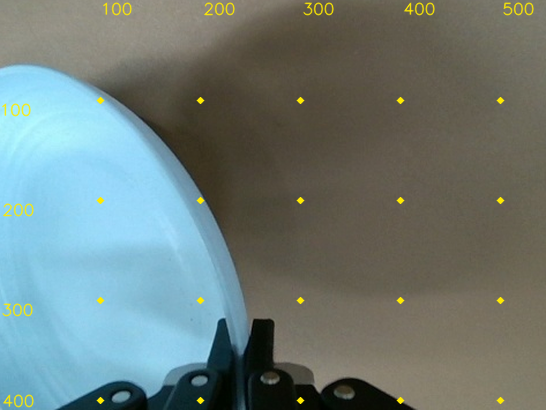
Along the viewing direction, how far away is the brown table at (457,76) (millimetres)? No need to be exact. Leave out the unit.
243
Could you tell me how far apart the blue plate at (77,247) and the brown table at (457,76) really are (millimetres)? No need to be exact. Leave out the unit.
218
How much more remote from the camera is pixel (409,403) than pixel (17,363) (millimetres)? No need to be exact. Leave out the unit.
116
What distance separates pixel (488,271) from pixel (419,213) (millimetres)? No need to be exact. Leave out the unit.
58
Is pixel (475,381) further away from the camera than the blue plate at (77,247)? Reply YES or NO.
YES
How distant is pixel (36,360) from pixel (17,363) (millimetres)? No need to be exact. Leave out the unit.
9
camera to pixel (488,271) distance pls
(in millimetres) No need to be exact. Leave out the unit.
288
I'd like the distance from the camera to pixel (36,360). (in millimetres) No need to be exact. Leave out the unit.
239
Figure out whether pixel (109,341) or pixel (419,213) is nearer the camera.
pixel (109,341)
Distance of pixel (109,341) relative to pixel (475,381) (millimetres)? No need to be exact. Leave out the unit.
255
